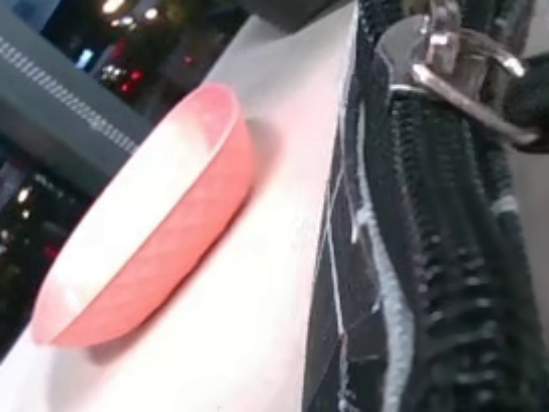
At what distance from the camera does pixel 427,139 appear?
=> About 7.0 cm.
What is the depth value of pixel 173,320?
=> It's about 35.2 cm away.
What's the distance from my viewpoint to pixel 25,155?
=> The camera is 85.4 cm from pixel 25,155.
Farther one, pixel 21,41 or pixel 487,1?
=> I think pixel 21,41.
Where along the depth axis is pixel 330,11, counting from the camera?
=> 48.6 cm.
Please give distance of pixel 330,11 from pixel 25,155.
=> It comes to 47.4 cm.
